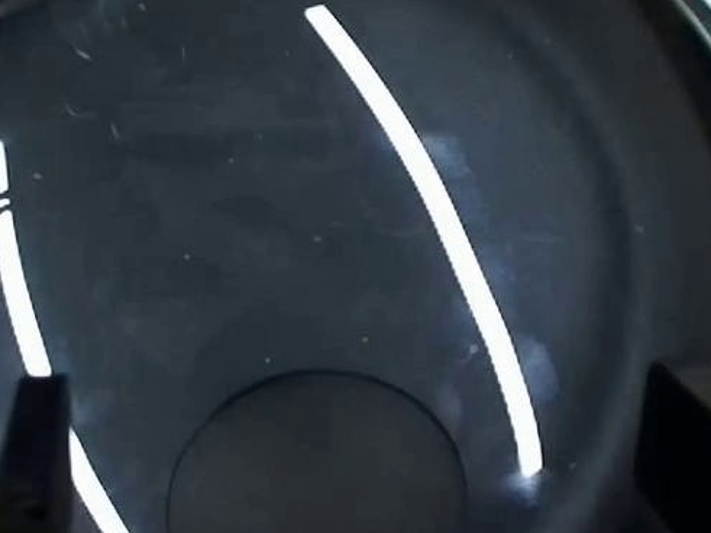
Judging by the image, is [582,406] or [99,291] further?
[582,406]

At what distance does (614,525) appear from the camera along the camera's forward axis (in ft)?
1.098

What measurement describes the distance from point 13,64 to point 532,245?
0.157m

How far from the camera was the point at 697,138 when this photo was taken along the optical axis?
29.0 cm

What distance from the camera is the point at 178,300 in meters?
0.307

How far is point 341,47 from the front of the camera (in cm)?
29.8

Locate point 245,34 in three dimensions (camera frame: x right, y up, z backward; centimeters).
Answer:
(-3.1, 6.4, -29.2)

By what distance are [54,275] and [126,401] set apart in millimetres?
45

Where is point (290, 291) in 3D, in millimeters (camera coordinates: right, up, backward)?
(-20, -7, -313)

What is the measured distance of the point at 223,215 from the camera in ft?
0.996

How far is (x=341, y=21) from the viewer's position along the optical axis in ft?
0.971

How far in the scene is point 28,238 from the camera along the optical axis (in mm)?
294

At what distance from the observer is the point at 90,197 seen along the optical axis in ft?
0.966

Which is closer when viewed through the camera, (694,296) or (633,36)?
(633,36)

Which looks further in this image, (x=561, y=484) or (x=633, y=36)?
(x=561, y=484)

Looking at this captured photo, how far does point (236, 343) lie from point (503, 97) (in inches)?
4.05

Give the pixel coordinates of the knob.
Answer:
(316, 491)
